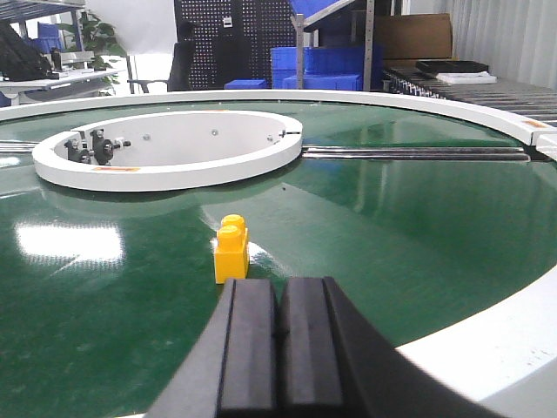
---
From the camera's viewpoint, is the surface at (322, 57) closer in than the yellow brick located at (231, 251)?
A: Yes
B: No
B: No

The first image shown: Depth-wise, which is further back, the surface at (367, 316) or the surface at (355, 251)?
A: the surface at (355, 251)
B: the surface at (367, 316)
A: the surface at (355, 251)

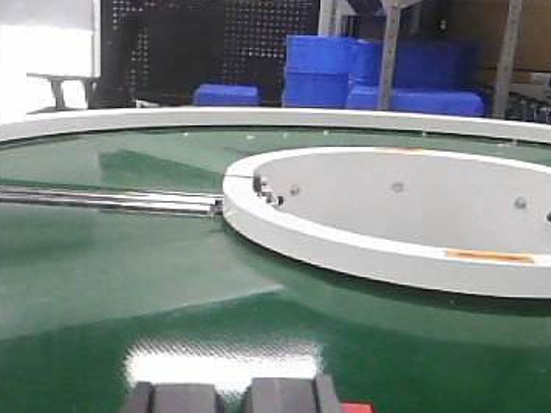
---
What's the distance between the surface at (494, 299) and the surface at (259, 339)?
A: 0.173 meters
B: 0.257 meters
B: 0.257 meters

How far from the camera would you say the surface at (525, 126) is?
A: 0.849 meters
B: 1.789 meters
B: 1.789 meters

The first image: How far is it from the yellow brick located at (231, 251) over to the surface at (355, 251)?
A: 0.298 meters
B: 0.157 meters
B: 0.157 meters

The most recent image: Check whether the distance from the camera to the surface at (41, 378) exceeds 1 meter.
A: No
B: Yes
A: No

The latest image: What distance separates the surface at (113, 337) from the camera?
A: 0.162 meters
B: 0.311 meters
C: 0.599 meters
C: 0.599 meters

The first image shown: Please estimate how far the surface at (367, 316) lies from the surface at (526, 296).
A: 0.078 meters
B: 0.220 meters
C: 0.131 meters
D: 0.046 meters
C: 0.131 meters

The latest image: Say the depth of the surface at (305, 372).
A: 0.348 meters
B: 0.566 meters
B: 0.566 meters

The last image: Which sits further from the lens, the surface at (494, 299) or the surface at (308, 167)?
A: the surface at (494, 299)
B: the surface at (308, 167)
B: the surface at (308, 167)

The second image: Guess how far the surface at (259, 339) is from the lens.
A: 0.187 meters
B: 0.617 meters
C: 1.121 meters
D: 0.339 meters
B: 0.617 meters

